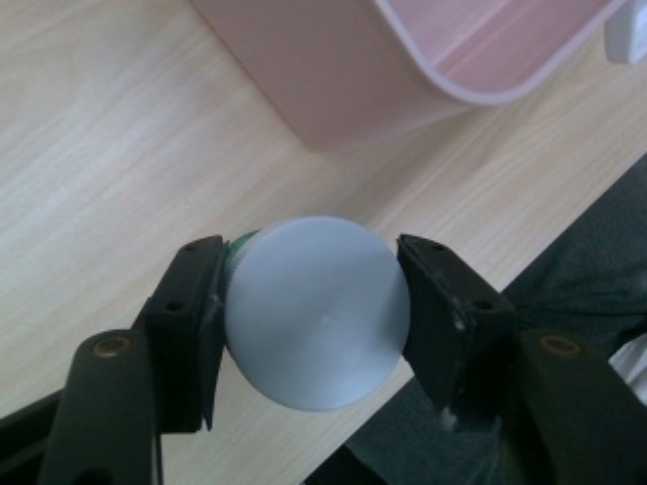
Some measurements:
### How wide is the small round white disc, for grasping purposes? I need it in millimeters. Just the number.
34

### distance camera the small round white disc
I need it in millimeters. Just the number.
76

